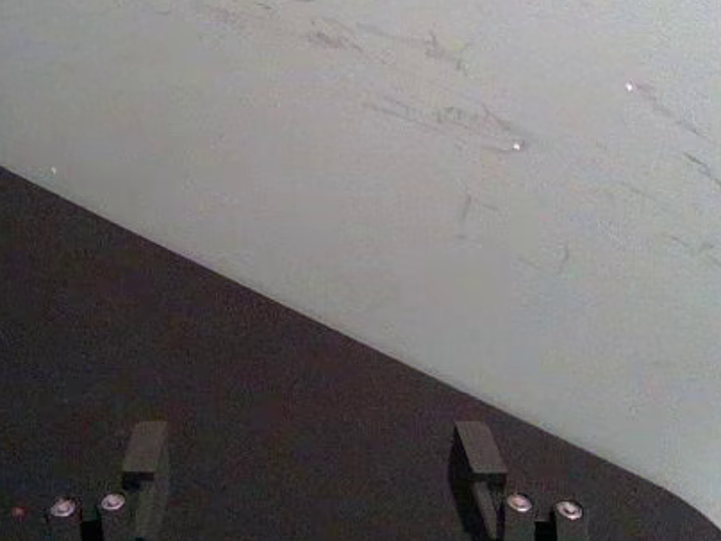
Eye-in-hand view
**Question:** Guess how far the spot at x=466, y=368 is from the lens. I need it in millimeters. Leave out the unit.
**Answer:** 456

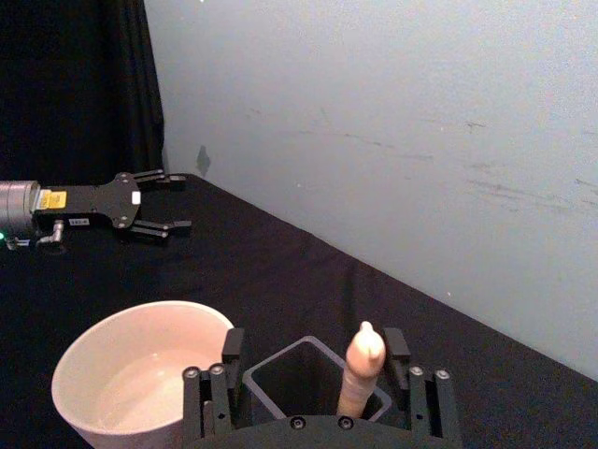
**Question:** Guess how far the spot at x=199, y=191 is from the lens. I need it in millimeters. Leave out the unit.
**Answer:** 802

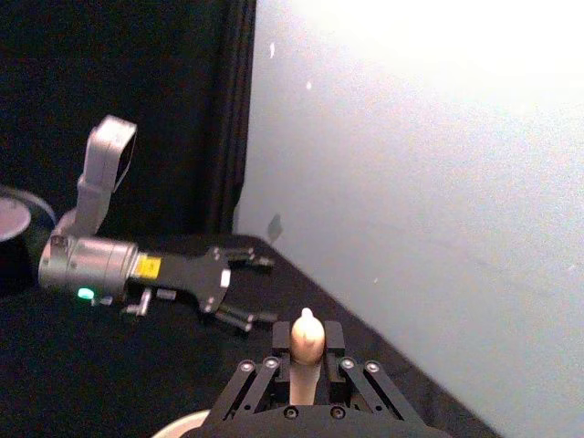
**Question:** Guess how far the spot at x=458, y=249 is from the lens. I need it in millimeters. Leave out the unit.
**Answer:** 456

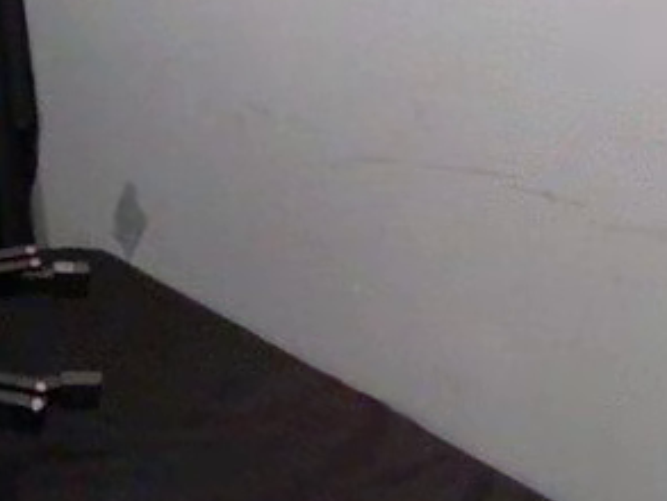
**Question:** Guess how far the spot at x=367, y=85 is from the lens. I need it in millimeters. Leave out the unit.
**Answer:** 598

